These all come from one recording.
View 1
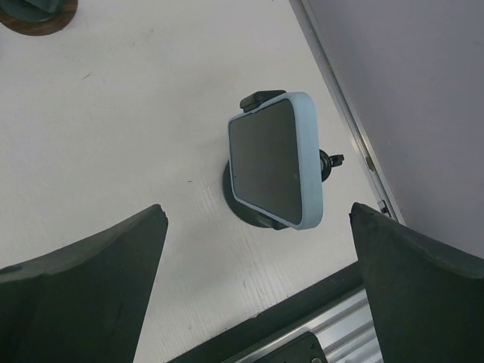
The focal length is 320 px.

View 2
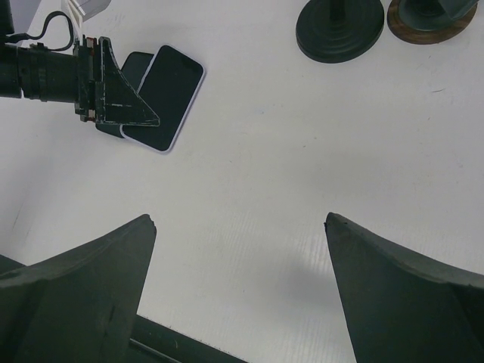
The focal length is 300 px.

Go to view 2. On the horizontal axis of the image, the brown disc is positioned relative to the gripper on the right.
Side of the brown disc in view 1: left.
